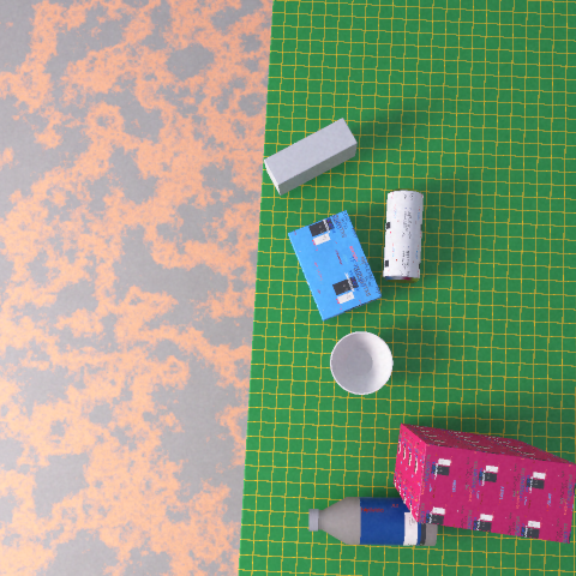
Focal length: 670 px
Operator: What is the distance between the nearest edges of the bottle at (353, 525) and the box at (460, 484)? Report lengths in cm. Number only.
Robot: 0.8
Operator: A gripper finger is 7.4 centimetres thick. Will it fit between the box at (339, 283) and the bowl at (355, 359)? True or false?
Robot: False.
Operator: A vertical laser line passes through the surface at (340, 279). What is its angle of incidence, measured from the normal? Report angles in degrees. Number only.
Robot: 0
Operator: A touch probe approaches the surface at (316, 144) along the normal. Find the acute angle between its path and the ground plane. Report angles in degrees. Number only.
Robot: 90
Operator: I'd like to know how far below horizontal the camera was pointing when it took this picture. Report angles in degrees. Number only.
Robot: 84
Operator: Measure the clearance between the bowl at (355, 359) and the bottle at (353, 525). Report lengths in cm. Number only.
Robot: 14.6
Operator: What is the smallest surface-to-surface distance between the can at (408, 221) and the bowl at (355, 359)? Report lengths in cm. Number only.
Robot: 8.3
